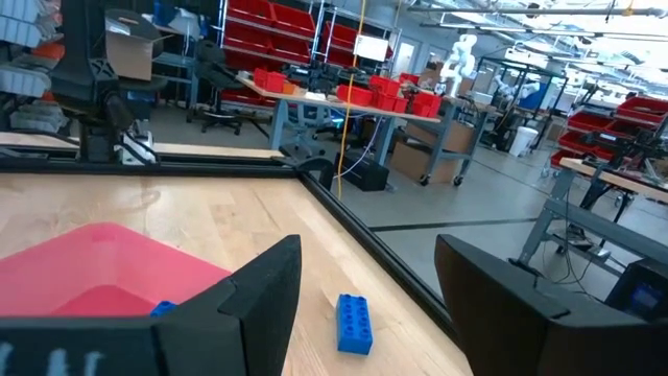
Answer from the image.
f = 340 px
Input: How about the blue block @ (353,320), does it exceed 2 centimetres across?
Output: Yes
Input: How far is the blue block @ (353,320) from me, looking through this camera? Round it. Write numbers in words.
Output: Thirty-five centimetres
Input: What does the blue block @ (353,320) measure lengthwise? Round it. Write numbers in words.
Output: Six centimetres
